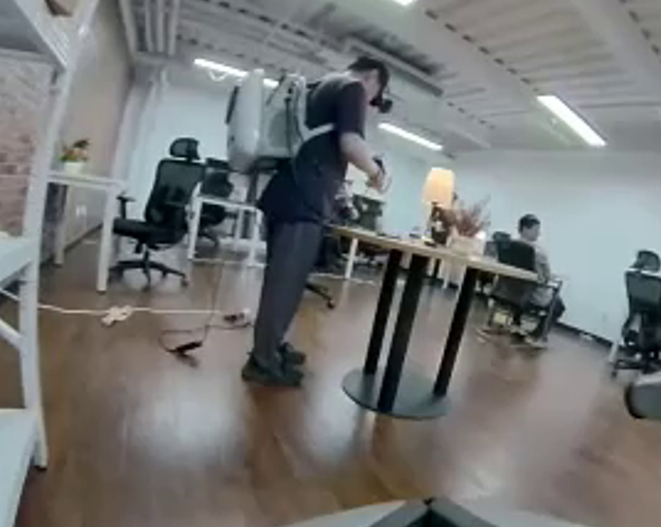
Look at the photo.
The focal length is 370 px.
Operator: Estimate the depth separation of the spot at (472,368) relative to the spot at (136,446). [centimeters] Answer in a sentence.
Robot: Compared with the spot at (136,446), the spot at (472,368) is farther from the lens by 122 centimetres.
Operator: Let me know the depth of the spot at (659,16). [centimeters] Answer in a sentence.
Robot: In this image, the depth of the spot at (659,16) is roughly 194 centimetres.
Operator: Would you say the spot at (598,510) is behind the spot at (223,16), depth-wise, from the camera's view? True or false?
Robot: False
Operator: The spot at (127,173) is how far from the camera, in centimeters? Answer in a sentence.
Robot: The estimated depth of the spot at (127,173) from the camera is 542 centimetres.
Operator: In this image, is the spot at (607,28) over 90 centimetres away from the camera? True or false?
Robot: True
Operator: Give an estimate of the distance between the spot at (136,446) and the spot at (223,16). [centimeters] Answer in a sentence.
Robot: As the crow flies, the spot at (136,446) to the spot at (223,16) is 469 centimetres.
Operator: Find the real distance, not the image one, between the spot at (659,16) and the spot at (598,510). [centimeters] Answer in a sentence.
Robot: A straight line from the spot at (659,16) to the spot at (598,510) would be 346 centimetres long.
